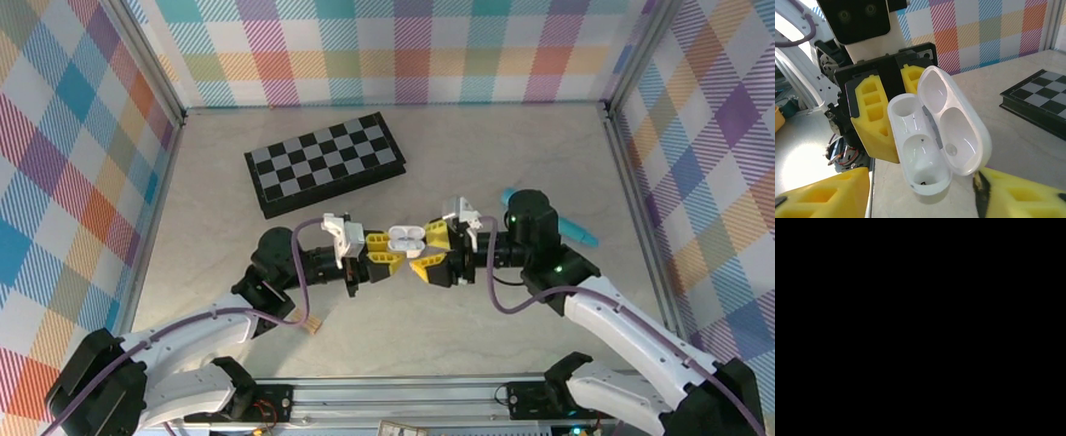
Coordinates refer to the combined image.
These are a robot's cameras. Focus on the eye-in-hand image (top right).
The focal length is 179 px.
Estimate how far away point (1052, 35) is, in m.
0.714
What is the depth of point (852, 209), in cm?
7.2
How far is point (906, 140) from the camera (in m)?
0.087
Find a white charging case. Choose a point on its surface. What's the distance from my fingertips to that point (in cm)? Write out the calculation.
Where the fingertips would meet: at (921, 176), depth ≈ 9.3 cm
White charging case: at (922, 159), depth ≈ 8.5 cm
Forward = object depth − fingertip depth = 8.5 − 9.3 = -0.8 cm
Right of the fingertips ≈ 0.1 cm
Down from the fingertips ≈ -1.2 cm
Total distance = √(forward² + right² + down²) = √((-0.8)² + 0.1² + (-1.2)²) = 1.4 cm
